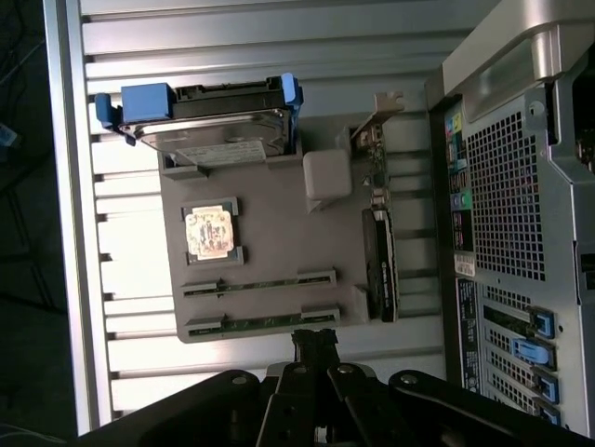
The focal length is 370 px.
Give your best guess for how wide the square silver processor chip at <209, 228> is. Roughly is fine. Close to 4 cm.
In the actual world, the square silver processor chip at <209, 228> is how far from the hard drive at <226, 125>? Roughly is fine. Roughly 15 cm.
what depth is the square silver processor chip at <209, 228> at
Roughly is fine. Around 35 cm.
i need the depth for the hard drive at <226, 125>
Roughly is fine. Roughly 22 cm from the viewpoint.
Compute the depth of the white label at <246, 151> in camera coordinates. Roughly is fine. 29 cm.
